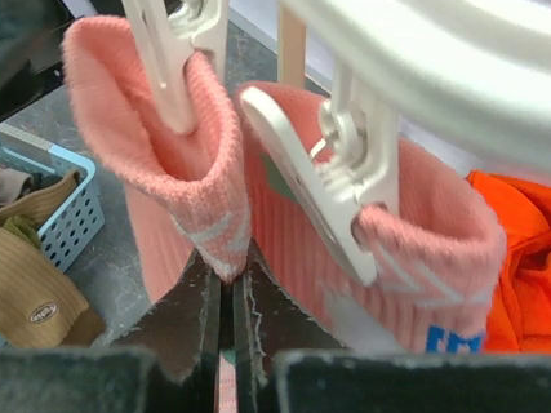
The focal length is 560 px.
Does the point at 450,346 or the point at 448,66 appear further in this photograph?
the point at 450,346

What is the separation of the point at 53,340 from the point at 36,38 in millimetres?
431

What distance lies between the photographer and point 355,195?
10.8 centimetres

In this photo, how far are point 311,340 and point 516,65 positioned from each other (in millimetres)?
47

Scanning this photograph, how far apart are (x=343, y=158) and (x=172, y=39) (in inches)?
1.75

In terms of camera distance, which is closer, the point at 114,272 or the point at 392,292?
the point at 392,292

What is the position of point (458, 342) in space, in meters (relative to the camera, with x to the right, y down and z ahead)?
(0.039, 0.029, 0.125)

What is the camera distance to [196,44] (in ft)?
0.38

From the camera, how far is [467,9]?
7.6 centimetres

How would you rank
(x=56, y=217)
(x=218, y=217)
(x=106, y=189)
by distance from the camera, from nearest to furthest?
(x=218, y=217) < (x=56, y=217) < (x=106, y=189)

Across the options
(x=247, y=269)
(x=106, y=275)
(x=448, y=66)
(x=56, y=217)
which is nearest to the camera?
(x=448, y=66)

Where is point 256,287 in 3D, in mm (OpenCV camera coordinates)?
(-4, 15, 105)

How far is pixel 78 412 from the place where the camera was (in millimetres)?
32

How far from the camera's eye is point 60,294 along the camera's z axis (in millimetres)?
477

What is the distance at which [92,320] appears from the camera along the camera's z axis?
0.51m

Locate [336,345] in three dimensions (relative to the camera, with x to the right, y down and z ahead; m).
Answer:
(0.008, 0.020, 0.081)

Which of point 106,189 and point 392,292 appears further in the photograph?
point 106,189

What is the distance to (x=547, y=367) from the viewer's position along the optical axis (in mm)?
35

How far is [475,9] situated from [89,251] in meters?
0.55

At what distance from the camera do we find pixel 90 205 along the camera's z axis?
0.55m

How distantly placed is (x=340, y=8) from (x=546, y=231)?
0.50m

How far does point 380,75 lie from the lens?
0.08 m
